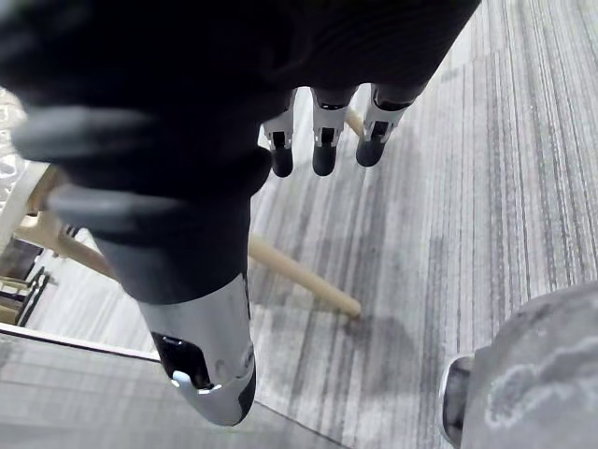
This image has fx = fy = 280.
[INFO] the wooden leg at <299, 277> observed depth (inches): 15.2
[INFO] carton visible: No.
